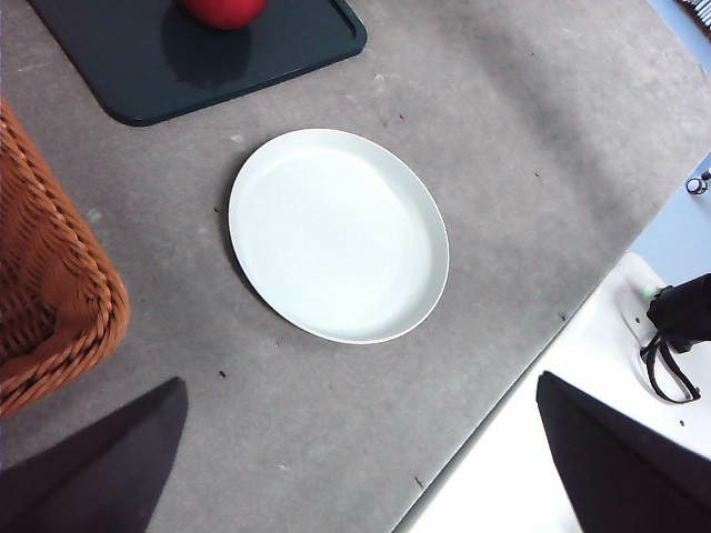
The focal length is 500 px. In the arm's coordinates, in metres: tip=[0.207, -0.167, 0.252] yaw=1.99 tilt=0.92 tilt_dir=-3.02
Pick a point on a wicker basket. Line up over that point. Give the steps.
Wicker basket: at (62, 293)
Going straight down, the gripper lands at: (232, 486)
Gap right in the picture ≈ -0.112 m
Gap up in the picture ≈ 0.093 m
Picture right, in the arm's axes = (cos(yaw), sin(yaw)) = (cos(1.99), sin(1.99)) = (-0.407, 0.913)
Picture up, in the arm's axes = (-sin(yaw), cos(yaw)) = (-0.913, -0.407)
Move = gap right * picture right + gap up * picture up = -0.112 * (-0.407, 0.913) + 0.093 * (-0.913, -0.407) = (-0.039, -0.140) m
Target = tip + move = (0.207, -0.167) + (-0.039, -0.140) = (0.168, -0.307) m
Length of the move = sqrt((-0.039)^2 + (-0.140)^2) = 0.145 m
Lined up already (within 0.02 m)? 0.145 >= 0.02, so no
